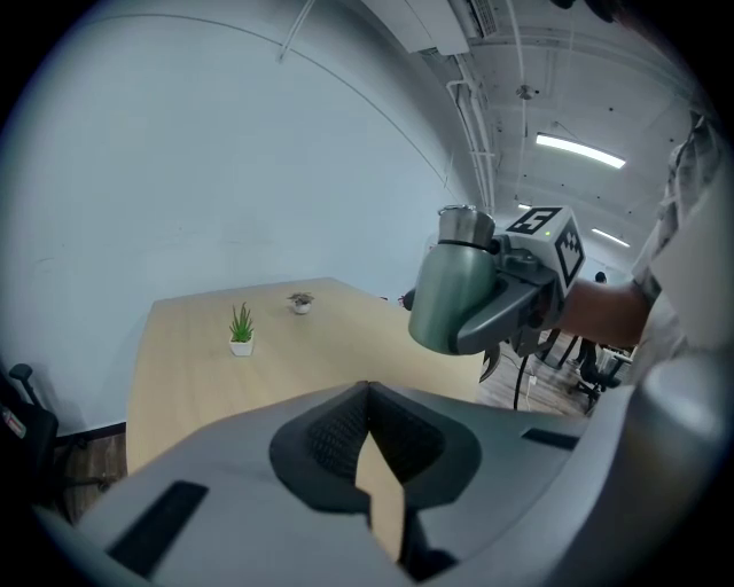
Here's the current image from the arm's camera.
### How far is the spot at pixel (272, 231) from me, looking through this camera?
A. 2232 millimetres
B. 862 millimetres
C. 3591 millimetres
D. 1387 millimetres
B

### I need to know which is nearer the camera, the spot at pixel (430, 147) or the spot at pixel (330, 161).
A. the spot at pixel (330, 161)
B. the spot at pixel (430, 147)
A

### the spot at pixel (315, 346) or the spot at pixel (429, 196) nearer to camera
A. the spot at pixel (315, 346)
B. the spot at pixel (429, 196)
A

